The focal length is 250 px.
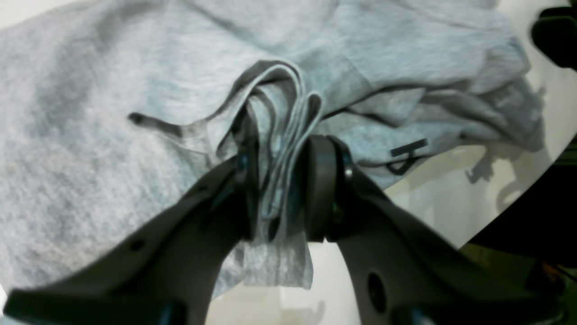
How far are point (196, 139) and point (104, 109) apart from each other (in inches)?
2.05

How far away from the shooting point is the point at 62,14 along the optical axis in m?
0.133

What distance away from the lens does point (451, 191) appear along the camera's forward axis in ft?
0.796

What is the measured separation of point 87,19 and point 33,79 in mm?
43

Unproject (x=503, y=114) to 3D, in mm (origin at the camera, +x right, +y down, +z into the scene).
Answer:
(189, -46, 218)

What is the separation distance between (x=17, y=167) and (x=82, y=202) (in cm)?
3.4

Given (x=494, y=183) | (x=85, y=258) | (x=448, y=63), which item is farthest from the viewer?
(x=494, y=183)

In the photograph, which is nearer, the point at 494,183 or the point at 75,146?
the point at 75,146

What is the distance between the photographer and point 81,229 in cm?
12.6

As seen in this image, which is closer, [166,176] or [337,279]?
[166,176]

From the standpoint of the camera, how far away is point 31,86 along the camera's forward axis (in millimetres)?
122

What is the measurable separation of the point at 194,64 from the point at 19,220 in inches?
4.65

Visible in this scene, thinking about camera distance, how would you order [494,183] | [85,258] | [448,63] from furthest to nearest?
[494,183], [448,63], [85,258]

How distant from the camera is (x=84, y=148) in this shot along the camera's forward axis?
0.129 metres

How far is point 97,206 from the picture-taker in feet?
0.422

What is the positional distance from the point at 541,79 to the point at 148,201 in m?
0.423

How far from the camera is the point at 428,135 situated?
20.1 centimetres

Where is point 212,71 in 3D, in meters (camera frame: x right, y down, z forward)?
(-0.046, -0.052, 0.138)

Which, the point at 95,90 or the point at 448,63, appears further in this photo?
the point at 448,63

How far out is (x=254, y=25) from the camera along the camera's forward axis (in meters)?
0.166

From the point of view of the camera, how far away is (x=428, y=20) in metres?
0.196

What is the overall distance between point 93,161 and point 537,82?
43.5cm

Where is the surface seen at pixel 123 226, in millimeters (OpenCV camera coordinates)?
(-90, 32, 129)
